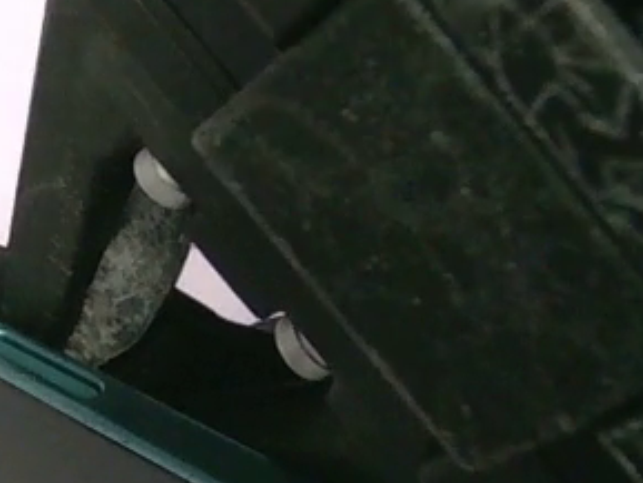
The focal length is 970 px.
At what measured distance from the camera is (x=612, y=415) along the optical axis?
71mm

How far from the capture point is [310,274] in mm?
77

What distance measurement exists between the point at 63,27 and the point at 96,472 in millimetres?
55

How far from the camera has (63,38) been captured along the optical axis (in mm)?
86

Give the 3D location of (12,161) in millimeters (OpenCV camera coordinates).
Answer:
(-157, -42, 475)

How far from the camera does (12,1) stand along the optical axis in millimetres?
482

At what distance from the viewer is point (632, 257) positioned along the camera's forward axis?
66 millimetres

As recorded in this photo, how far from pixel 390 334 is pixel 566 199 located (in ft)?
0.056

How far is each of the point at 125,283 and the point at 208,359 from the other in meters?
0.019

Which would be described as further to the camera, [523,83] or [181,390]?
[181,390]

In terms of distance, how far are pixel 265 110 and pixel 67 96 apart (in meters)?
0.028

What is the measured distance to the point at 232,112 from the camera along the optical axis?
7.3 cm

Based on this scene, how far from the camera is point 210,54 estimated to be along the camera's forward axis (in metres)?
0.075

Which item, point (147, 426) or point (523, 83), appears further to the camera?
point (147, 426)

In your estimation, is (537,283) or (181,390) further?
(181,390)

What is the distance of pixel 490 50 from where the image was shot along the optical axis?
64mm

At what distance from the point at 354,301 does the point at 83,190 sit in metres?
0.036

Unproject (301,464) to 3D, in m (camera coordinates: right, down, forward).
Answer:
(-0.003, 0.025, 0.111)

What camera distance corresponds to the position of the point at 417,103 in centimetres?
6.8

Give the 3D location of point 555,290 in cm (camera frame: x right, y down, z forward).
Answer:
(1.5, 0.3, 6.9)
